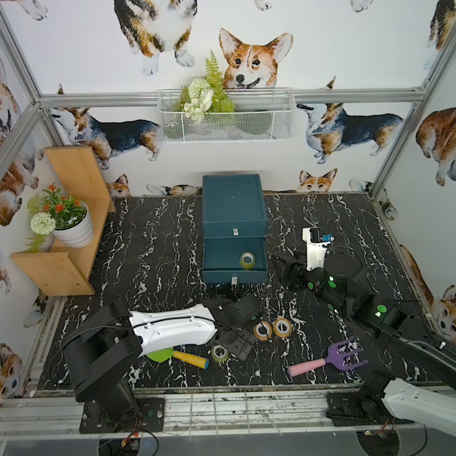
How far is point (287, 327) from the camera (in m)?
0.895
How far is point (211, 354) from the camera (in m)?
0.839
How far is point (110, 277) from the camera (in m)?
1.015
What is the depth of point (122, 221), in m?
1.162
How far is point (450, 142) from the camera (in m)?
0.892
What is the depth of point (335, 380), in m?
0.806
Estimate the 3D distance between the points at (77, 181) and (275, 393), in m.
0.916
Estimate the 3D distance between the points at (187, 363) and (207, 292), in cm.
22.3
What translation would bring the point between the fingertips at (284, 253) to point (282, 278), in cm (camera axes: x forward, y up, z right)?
-7.7, -4.7, -1.9
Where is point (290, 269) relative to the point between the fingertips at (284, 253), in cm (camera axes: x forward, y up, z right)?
-9.2, -2.4, -0.7
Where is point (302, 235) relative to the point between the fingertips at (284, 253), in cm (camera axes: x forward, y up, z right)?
-8.3, 4.8, 2.3
